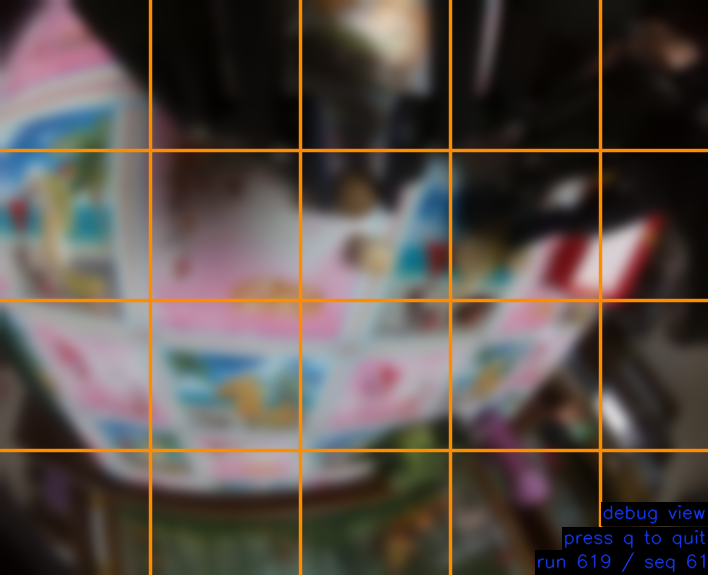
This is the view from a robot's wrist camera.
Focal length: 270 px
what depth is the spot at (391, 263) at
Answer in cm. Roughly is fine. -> 13 cm
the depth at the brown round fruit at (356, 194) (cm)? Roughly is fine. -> 11 cm
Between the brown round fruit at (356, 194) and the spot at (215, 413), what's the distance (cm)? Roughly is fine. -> 21 cm
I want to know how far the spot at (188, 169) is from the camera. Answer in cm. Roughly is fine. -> 10 cm
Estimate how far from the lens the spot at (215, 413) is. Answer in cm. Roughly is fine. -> 19 cm
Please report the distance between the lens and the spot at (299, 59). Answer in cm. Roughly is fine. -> 8 cm
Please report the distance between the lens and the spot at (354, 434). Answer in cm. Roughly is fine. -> 28 cm
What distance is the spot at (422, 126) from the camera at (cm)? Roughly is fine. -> 7 cm
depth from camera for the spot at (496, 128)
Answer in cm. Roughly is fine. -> 7 cm
